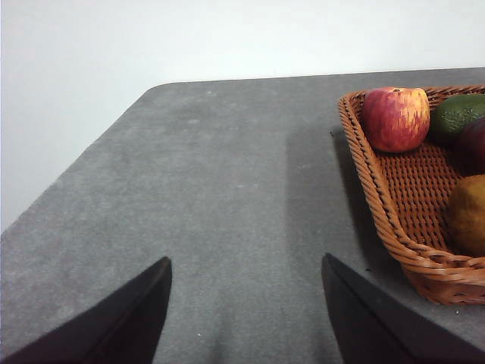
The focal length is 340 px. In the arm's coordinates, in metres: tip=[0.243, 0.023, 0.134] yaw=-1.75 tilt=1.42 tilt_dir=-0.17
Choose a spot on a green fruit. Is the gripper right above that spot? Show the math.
Green fruit: pixel (458, 114)
Spot straight below the gripper: below the picture
Offset right in the picture ≈ 0.218 m
Offset up in the picture ≈ 0.258 m
Picture right, in the arm's axes = (cos(yaw), sin(yaw)) = (cos(-1.75), sin(-1.75)) = (-0.178, -0.984)
Picture up, in the arm's axes = (-sin(yaw), cos(yaw)) = (0.984, -0.178)
Move = offset right · picture right + offset up · picture up = 0.218 · (-0.178, -0.984) + 0.258 · (0.984, -0.178) = (0.215, -0.260) m
Target = tip + move = (0.243, 0.023) + (0.215, -0.260) = (0.458, -0.237) m
Length of the move = √(0.215² + (-0.260)²) = 0.337 m
Lined up (within 0.02 m)? 0.337 ≥ 0.02, so no
